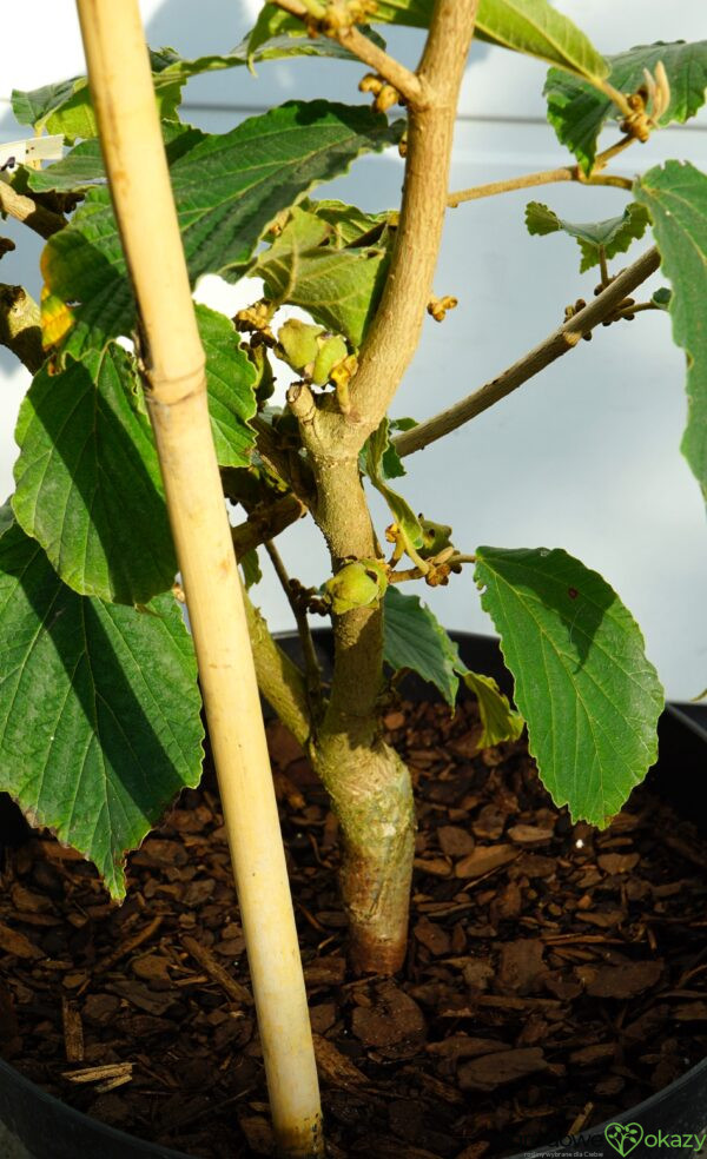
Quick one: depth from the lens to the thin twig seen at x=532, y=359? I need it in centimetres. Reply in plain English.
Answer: Along the camera's viewing axis, the thin twig seen at x=532, y=359 is 62.0 cm out.
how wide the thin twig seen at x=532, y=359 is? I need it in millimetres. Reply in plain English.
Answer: The breadth of the thin twig seen at x=532, y=359 is about 7 mm.
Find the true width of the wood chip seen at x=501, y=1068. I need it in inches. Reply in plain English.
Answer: The wood chip seen at x=501, y=1068 measures 0.4 in across.
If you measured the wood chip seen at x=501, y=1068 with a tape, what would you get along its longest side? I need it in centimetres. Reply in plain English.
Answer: The actual length of the wood chip seen at x=501, y=1068 is close to 3.0 cm.
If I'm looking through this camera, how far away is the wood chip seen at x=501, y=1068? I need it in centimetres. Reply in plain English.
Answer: The distance from the camera to the wood chip seen at x=501, y=1068 is 65.1 cm.
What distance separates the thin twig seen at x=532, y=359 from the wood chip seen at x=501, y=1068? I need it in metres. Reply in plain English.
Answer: The Euclidean distance from the thin twig seen at x=532, y=359 to the wood chip seen at x=501, y=1068 measures 0.241 m.
